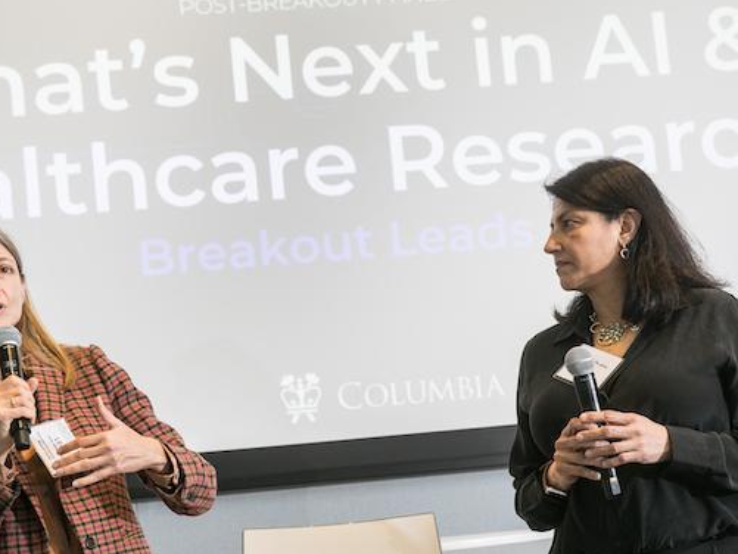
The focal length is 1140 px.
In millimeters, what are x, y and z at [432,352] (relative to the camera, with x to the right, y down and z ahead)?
(214, 256, 3863)

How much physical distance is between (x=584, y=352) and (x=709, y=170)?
210cm

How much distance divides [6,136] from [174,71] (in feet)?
1.97

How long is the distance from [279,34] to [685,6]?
1439 mm

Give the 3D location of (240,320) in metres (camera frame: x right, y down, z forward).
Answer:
(-0.43, 0.15, 3.82)

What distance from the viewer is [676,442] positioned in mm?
2014

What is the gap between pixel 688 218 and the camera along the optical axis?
397 centimetres

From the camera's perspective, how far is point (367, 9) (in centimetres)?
400

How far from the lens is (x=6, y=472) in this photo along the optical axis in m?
1.97

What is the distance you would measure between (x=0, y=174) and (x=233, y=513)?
4.51ft

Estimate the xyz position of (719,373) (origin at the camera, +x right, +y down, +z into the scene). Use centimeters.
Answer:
(66, 18, 214)

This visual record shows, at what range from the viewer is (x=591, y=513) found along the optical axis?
212cm

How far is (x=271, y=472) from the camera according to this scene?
377 centimetres

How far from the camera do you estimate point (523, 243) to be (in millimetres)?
3921

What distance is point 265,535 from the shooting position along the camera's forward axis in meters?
3.43

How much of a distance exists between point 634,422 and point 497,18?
7.58 feet

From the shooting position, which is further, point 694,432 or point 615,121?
point 615,121

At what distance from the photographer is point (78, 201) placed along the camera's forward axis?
383 centimetres

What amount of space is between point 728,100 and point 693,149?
0.21 m

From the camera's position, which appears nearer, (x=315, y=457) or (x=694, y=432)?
(x=694, y=432)

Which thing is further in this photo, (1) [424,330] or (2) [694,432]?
(1) [424,330]
